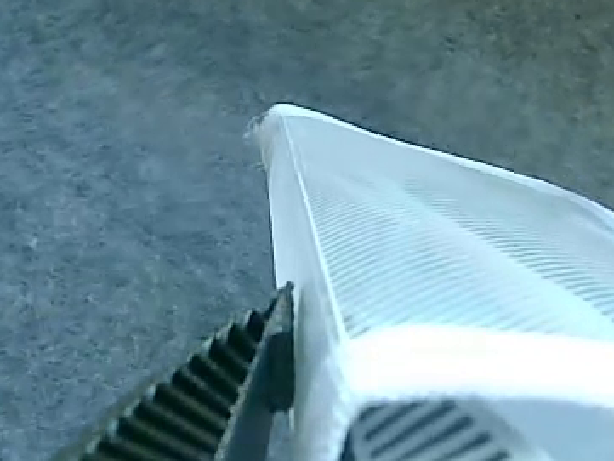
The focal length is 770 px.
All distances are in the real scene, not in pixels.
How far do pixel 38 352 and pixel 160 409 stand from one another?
25.8 cm

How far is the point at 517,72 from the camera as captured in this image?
16.31 inches

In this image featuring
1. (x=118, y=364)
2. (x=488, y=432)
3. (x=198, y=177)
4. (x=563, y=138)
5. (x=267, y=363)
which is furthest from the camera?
(x=563, y=138)

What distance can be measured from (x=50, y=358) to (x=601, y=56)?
32.6cm

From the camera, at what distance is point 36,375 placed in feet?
1.110

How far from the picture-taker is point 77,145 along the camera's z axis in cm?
37.0

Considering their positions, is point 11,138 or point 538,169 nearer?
point 11,138

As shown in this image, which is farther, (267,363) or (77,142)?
(77,142)

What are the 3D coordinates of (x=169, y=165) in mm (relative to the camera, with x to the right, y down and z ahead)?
(-67, -31, 373)

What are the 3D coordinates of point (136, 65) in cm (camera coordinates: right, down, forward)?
(-8.5, -8.3, 38.5)

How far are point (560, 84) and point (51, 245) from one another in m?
0.276

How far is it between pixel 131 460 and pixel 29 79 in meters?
0.320

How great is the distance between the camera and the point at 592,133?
16.12 inches

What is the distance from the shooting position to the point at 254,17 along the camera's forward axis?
1.320 feet

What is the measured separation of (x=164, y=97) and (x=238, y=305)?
0.111 metres

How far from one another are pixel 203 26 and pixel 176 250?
0.397 feet

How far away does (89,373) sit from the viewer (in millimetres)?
341

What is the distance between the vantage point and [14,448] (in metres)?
0.329

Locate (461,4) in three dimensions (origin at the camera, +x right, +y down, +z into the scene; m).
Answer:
(0.086, -0.126, 0.422)

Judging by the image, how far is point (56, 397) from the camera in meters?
0.337

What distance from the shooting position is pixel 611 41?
42.8cm

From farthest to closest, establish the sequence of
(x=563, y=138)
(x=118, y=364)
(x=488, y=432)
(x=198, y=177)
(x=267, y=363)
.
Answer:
(x=563, y=138) → (x=198, y=177) → (x=118, y=364) → (x=267, y=363) → (x=488, y=432)

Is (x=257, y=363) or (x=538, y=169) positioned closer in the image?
(x=257, y=363)
